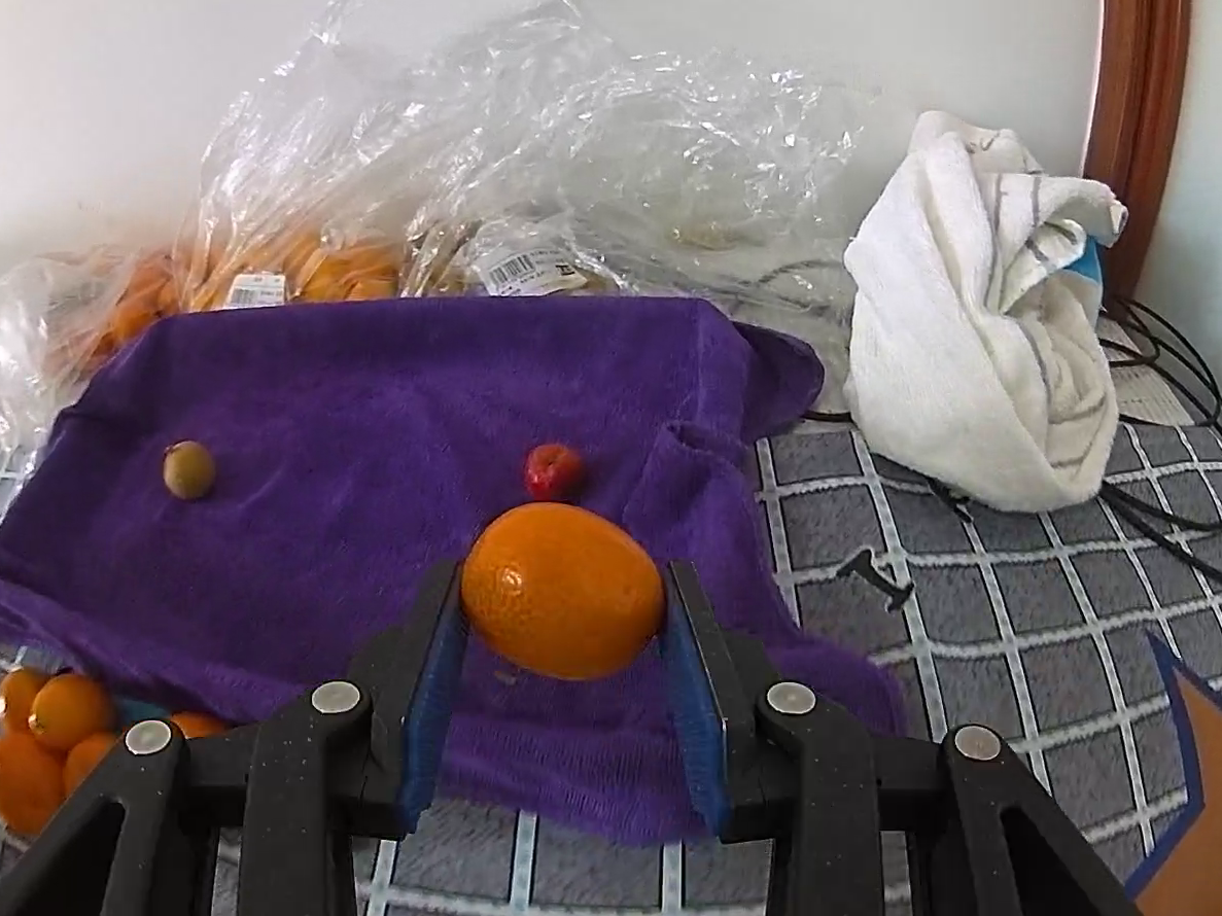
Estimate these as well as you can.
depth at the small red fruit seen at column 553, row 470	0.237 meters
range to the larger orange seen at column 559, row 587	0.103 meters
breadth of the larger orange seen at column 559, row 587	0.035 meters
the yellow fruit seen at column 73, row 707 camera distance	0.162 meters
